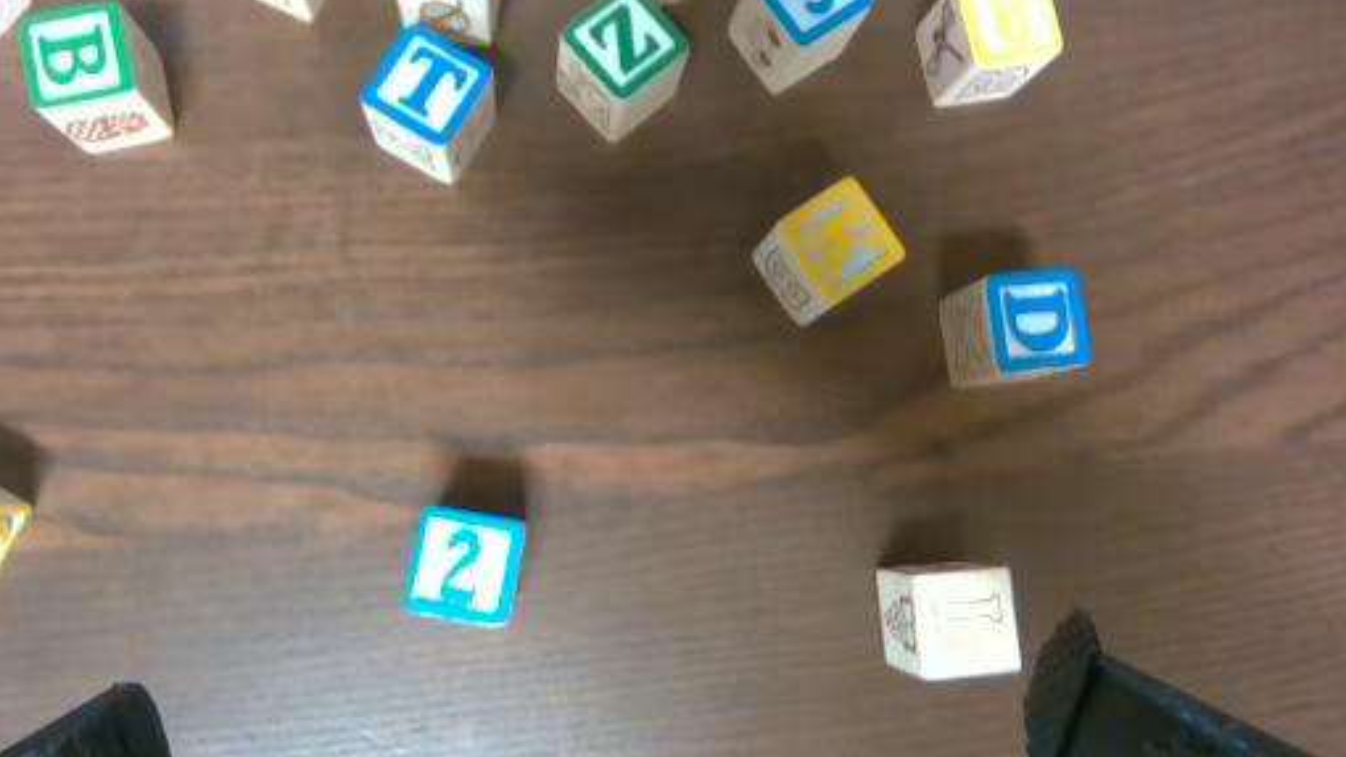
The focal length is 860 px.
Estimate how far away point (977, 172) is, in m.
0.30
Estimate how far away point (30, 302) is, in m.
0.27
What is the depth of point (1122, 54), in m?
0.31
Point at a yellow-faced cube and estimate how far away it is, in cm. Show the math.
Pixel: (832, 249)
Edge pixels: (771, 287), (880, 214)
Span in the image = √((880 − 771)² + (287 − 214)²) = 131 px
True span ≈ 4.0 cm
Depth = focal length × true span / span in the image = 860 × 4.0 / 131 = 26.3 cm
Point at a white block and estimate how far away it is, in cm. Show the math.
Pixel: (948, 602)
Edge pixels: (881, 628), (1015, 614)
Span in the image = √((1015 − 881)² + (628 − 614)²) = 135 px
True span ≈ 3.9 cm
Depth = focal length × true span / span in the image = 860 × 3.9 / 135 = 24.8 cm
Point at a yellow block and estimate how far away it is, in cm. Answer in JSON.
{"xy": [1014, 32], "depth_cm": 27.2}
